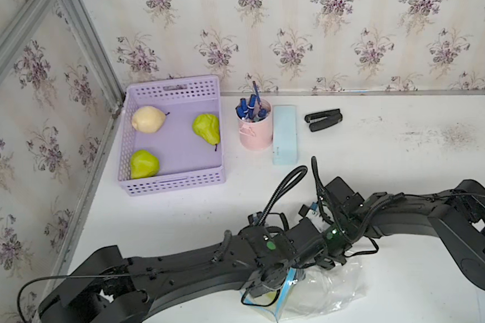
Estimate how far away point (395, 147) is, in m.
1.108
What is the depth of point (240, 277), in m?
0.550
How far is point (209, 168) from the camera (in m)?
0.964
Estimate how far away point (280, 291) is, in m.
0.703
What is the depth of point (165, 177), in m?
0.953
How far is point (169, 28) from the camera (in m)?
1.095
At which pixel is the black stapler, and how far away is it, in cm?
(324, 119), 113.4 cm
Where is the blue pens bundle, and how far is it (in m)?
(253, 109), 1.075 m
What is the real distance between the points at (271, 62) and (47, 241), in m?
0.722
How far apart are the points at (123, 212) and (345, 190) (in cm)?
54.6
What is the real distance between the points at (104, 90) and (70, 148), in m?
0.236
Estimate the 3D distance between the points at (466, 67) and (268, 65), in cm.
59.8
